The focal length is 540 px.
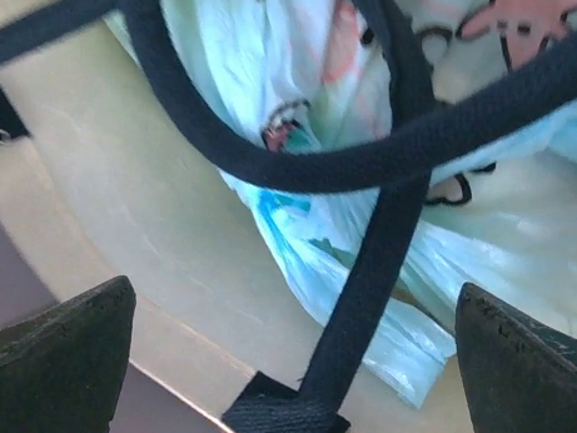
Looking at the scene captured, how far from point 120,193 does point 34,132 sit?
4.4 cm

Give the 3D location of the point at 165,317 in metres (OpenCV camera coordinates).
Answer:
(-0.049, 0.041, 0.221)

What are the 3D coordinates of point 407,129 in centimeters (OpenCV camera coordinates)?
(2.9, -2.1, 13.2)

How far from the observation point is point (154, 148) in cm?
27.2

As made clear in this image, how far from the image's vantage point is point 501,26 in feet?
0.660

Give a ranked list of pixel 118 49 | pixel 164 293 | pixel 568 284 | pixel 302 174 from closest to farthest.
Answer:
pixel 302 174 < pixel 568 284 < pixel 164 293 < pixel 118 49

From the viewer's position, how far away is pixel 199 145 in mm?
187

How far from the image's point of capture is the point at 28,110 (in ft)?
0.781

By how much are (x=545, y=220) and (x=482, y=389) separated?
9.1 centimetres

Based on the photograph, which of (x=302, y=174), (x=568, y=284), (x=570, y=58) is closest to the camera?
(x=570, y=58)

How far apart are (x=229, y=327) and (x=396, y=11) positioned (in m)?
0.137

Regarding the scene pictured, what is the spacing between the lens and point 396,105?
17.7 cm

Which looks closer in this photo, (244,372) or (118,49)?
(244,372)

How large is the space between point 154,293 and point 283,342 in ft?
0.193

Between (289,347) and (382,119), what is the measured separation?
0.097m

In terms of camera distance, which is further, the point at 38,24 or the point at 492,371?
the point at 38,24

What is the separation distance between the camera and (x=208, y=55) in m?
0.209

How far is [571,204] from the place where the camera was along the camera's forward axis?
0.186 metres

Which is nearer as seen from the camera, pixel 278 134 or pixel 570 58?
pixel 570 58

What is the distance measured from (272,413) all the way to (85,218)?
0.128 meters

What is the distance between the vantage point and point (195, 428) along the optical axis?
20.44 inches

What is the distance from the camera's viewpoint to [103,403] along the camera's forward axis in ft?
0.419

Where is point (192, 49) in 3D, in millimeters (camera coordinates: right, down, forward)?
(-38, -66, 216)
